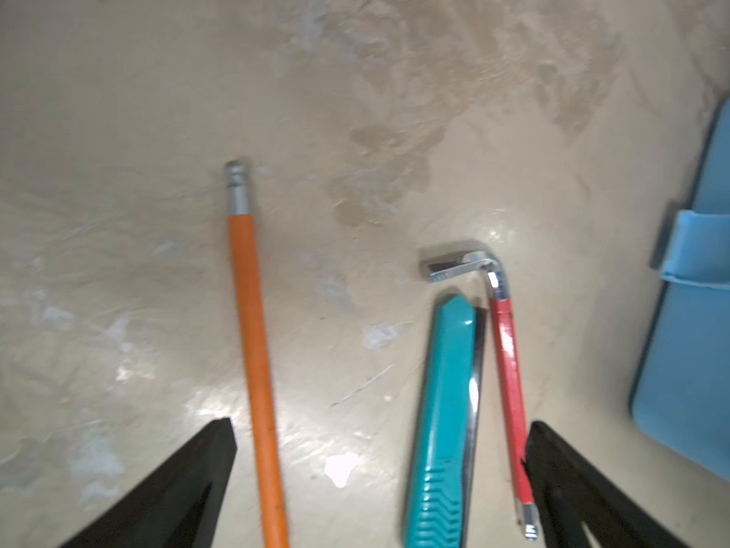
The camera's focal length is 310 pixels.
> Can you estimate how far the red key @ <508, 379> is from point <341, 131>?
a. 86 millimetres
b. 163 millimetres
b
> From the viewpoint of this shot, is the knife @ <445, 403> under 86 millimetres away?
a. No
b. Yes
a
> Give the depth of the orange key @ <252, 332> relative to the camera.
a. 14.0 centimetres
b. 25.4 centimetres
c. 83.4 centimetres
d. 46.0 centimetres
a
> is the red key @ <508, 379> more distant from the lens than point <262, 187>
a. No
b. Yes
b
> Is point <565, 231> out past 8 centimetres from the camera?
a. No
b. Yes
b
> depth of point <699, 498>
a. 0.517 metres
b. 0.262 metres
b
